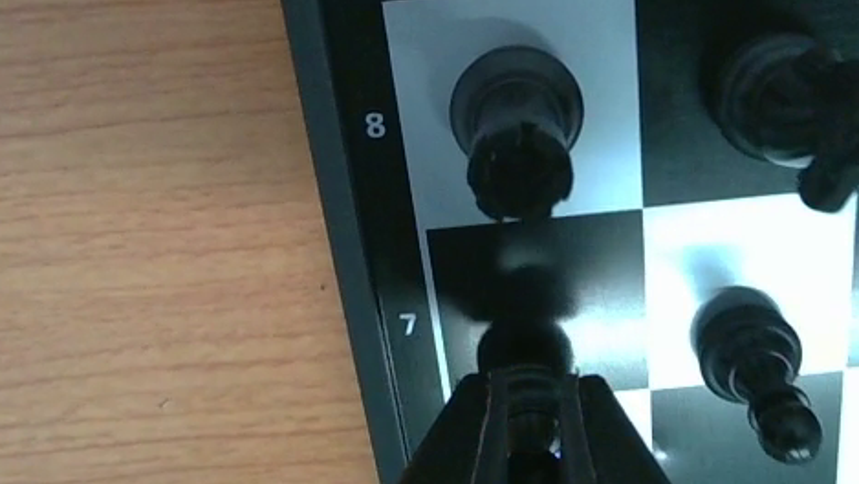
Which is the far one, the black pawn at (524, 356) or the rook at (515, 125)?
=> the black pawn
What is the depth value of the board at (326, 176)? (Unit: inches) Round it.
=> around 4 inches
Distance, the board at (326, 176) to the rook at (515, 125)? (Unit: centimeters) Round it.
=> around 4 centimeters
